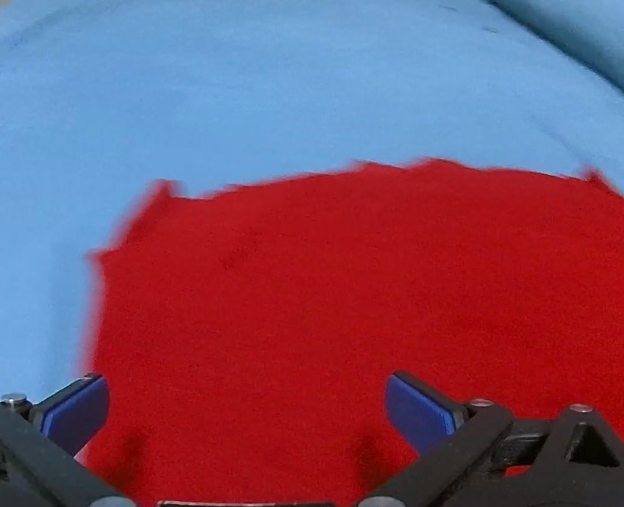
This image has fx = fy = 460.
pixel x=501, y=241 depth from viewpoint: 297 millimetres.
pixel x=25, y=187 depth from viewpoint: 313 millimetres.
pixel x=126, y=224 depth from viewpoint: 282 millimetres.
pixel x=272, y=400 depth from viewpoint: 203 millimetres.
pixel x=147, y=266 depth from viewpoint: 253 millimetres.
pixel x=375, y=97 depth from viewpoint: 454 millimetres.
viewer distance to pixel x=376, y=71: 509 millimetres.
